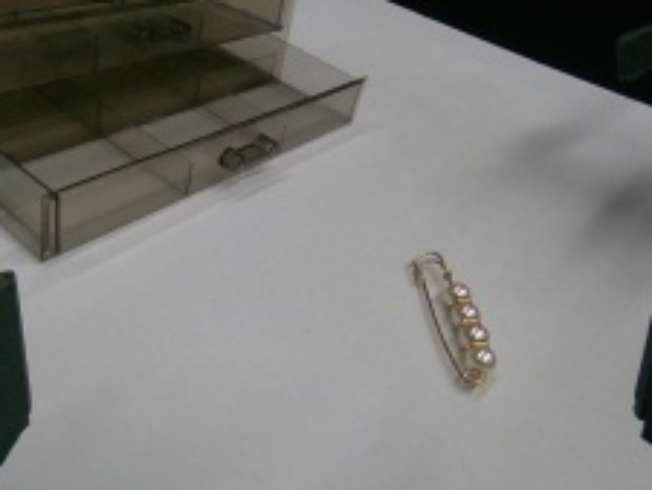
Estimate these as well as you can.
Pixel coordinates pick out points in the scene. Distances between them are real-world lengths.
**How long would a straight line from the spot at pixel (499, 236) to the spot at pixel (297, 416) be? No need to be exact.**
17 centimetres

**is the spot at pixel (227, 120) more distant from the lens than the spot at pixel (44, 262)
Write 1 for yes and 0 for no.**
1

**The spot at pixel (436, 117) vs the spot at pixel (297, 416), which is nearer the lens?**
the spot at pixel (297, 416)

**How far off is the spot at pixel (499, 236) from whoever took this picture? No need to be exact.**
34 centimetres

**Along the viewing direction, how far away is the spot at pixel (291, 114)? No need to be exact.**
34 centimetres

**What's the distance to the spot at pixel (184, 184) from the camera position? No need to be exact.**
29 centimetres

